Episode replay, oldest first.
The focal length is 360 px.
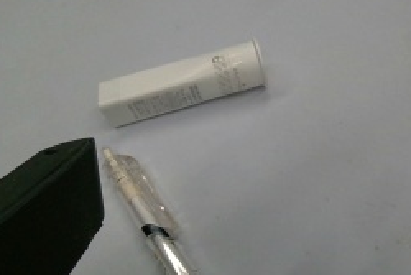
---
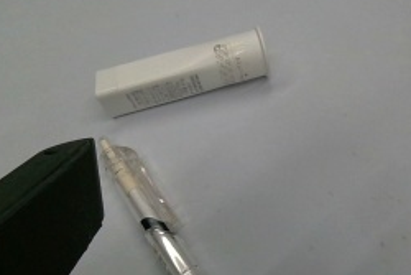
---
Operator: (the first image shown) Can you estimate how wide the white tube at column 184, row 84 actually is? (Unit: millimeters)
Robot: 25 mm
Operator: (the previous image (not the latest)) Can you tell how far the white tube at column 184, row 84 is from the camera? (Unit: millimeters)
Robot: 185 mm
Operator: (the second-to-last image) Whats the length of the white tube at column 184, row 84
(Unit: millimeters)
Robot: 87 mm
